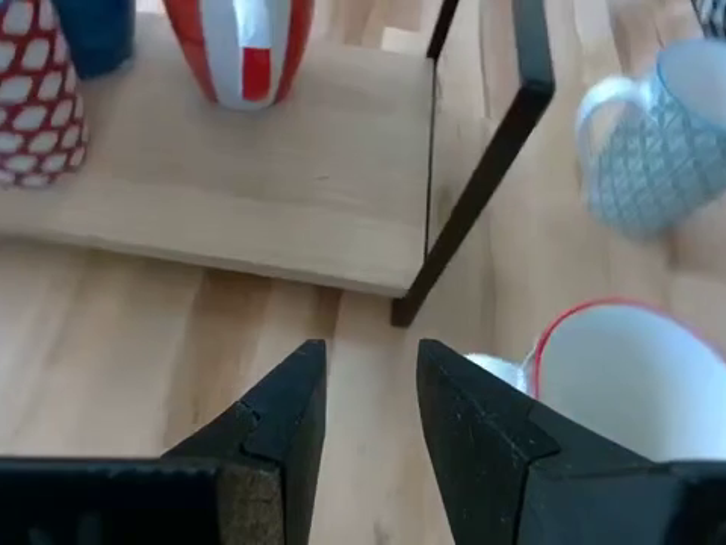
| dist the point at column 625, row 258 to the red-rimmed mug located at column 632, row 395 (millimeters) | 184 |
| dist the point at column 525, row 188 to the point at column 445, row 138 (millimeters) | 74 |
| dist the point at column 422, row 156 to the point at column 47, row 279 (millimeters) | 247 |
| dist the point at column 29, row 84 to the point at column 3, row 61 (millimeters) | 16 |
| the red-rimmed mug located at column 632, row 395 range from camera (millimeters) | 199 |
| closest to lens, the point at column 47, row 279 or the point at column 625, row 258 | point at column 47, row 279 |
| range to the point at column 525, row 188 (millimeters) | 378 |
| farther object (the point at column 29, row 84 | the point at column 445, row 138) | point at column 445, row 138 |
